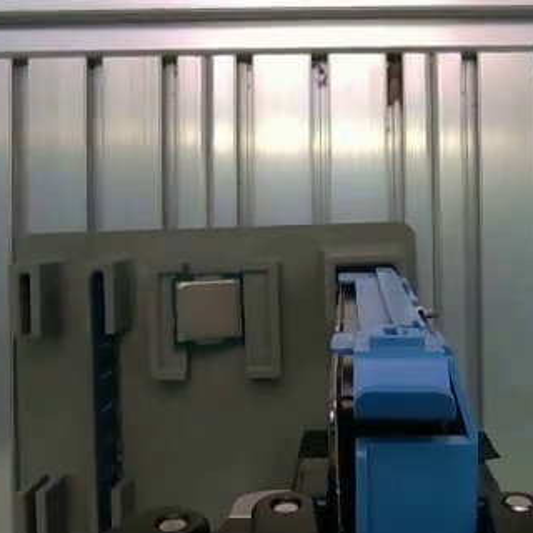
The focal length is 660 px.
camera proximity the small silver chip vs the disk ... The disk.
the small silver chip aperture needed ... 3.2 cm.
Distance (the disk at column 402, row 432, the tray at column 69, row 465) ... 28.3 cm.
the tray observed depth ... 33.7 cm.
